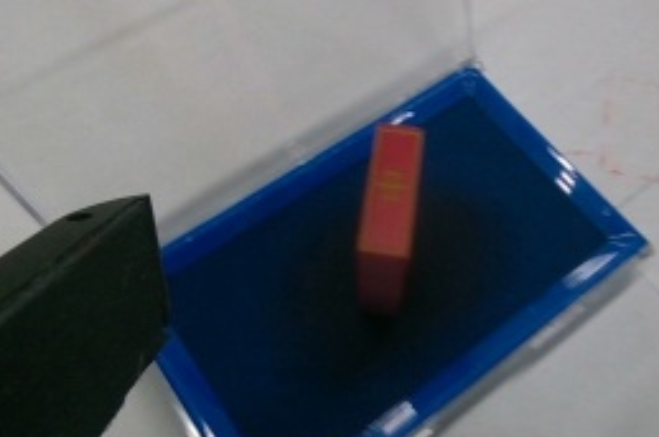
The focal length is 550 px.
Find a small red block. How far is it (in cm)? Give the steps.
Pixel: (390, 199)
Edge pixels: (363, 216), (413, 222)
Size in the image = √((413 - 363)² + (222 - 216)²) = 50 px
True size ≈ 1.1 cm
Distance = focal length × true size / size in the image = 550 × 1.1 / 50 = 12.1 cm
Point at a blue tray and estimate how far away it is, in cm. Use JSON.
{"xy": [311, 382], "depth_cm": 14.5}
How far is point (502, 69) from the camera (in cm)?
20.6
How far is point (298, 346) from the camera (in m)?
0.15
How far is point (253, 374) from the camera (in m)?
0.14
